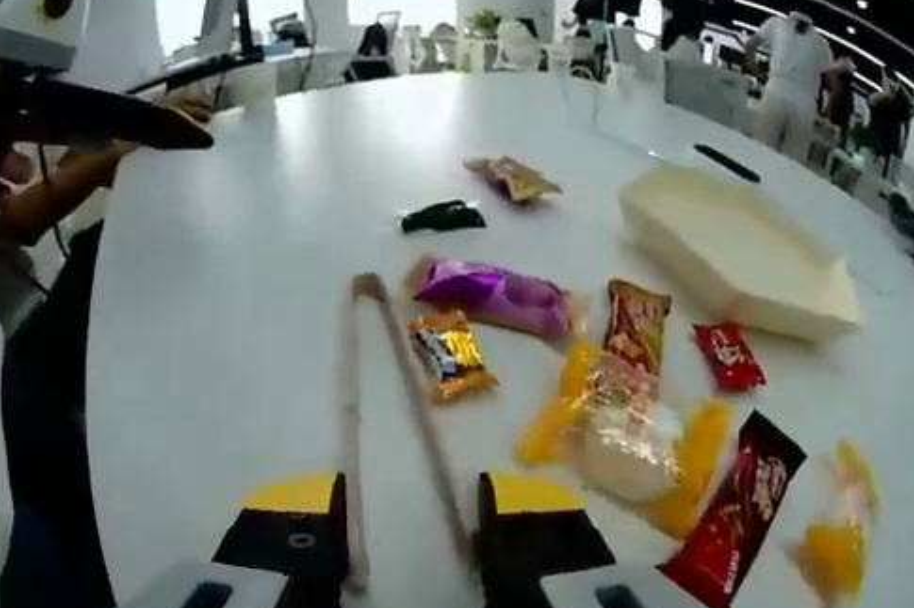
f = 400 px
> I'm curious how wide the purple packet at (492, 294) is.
about 26mm
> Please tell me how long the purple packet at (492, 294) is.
about 85mm
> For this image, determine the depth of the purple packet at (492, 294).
about 173mm
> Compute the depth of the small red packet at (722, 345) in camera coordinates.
about 149mm
